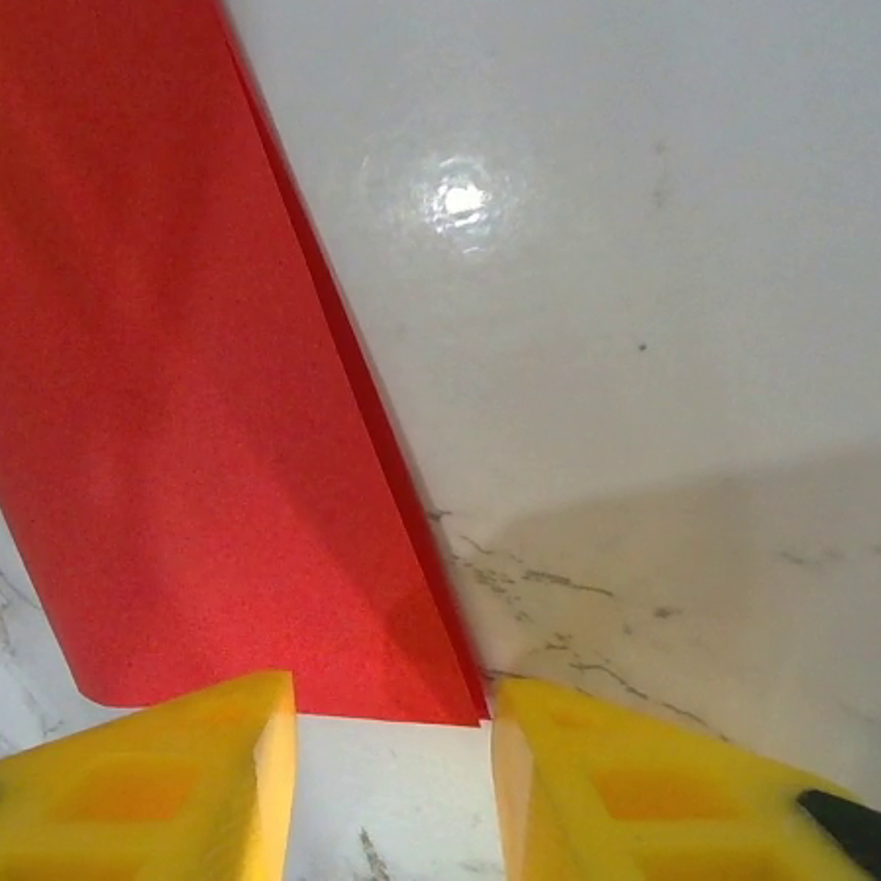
How much further along its pointing direction must the tool tip go to reach the level of the red paper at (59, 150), in millimeters? Answer: 38
You're trying to reach the red paper. Move left or right? Answer: left
